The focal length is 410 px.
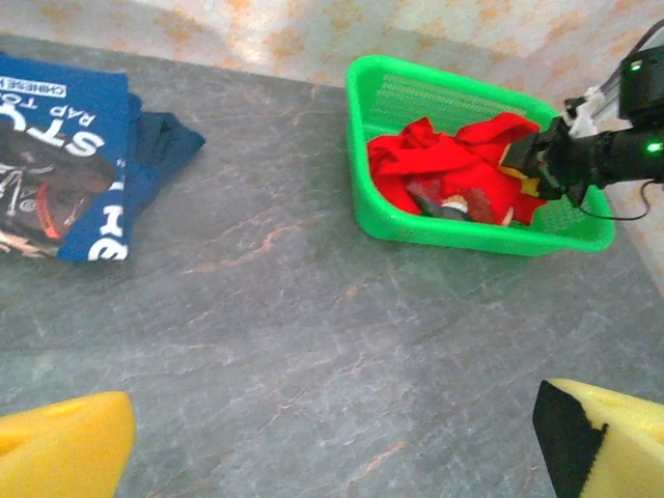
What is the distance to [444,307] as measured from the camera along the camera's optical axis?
50.9cm

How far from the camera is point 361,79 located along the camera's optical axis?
531 millimetres

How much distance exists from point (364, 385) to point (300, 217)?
0.685 ft

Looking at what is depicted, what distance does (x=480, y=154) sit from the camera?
56.6cm

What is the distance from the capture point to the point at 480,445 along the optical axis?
17.34 inches

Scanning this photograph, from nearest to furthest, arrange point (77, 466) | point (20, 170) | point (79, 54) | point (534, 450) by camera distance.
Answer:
1. point (77, 466)
2. point (20, 170)
3. point (534, 450)
4. point (79, 54)

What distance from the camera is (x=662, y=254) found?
689 millimetres

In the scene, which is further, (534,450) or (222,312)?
(534,450)

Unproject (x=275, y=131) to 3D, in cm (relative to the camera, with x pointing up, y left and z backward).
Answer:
(16.0, 6.9, -55.0)

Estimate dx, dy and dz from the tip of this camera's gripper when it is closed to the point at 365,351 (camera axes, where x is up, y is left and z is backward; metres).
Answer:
(-0.076, -0.041, -0.353)

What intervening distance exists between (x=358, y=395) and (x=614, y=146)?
373 millimetres

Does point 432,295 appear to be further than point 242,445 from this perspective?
Yes

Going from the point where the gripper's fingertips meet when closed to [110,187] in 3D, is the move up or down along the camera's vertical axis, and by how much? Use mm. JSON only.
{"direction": "up", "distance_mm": 92}

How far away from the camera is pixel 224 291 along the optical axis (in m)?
0.426

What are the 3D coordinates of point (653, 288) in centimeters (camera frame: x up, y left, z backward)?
(-6.4, -53.7, -66.6)

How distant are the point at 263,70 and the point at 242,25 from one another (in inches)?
2.64

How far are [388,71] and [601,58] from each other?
1.458 ft

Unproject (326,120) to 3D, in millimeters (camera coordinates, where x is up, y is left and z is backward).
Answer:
(188, 1, -593)

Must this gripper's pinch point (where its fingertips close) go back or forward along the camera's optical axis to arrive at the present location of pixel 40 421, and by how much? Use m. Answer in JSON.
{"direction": "back", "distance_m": 0.019}

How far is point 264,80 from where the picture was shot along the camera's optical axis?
589 mm

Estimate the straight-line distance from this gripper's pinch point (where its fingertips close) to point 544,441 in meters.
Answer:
0.048

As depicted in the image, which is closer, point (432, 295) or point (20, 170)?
point (20, 170)

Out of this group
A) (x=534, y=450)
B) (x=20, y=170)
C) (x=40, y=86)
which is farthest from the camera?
(x=534, y=450)

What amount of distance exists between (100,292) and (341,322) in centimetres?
24.5

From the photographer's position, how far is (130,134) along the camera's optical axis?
1.376 ft

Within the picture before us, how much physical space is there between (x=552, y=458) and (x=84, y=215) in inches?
14.87

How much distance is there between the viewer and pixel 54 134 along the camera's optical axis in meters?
0.379
